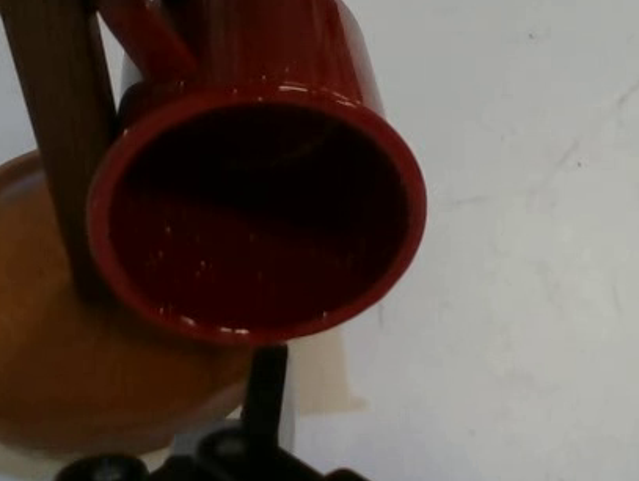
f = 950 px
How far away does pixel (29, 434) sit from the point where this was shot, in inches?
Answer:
12.7
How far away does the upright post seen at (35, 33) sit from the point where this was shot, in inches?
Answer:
10.4
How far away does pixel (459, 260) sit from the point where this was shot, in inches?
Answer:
15.2
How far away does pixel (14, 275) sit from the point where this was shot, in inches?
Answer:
14.3
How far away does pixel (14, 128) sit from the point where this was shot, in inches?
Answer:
17.5
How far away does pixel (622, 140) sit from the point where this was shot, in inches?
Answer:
17.1
